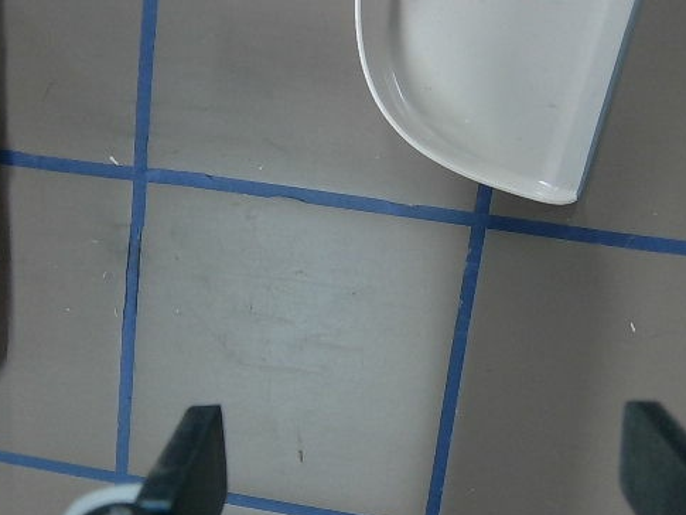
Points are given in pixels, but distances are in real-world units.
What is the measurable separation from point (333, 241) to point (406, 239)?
5.1 centimetres

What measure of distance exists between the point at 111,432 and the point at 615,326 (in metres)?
0.379

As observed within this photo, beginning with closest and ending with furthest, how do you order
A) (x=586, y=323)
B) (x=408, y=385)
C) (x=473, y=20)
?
(x=473, y=20) → (x=586, y=323) → (x=408, y=385)

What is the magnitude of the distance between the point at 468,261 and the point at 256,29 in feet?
0.691

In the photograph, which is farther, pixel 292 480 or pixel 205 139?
pixel 292 480

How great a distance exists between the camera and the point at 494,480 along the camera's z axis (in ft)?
1.564

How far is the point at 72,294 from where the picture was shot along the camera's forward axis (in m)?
0.498

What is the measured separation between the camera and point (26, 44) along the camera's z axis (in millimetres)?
466

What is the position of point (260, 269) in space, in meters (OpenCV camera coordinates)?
(-0.058, 0.008, 0.472)

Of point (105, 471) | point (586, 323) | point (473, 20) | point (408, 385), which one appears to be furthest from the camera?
point (105, 471)

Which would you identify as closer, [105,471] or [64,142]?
[64,142]

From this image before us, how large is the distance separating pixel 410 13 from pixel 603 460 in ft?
1.096

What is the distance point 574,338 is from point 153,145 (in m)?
0.321

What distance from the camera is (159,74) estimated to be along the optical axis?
0.456 metres

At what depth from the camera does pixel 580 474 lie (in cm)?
46.6

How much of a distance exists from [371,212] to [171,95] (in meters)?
0.159

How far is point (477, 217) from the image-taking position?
44.2cm

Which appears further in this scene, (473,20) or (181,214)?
(181,214)

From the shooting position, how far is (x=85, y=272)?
0.493 m

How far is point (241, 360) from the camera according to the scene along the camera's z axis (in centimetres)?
48.8

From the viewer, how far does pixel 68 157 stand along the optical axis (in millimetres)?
477

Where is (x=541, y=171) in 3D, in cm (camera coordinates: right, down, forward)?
(12.8, -5.5, 42.2)

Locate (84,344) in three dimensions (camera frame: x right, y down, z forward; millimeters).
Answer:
(-193, 65, 504)
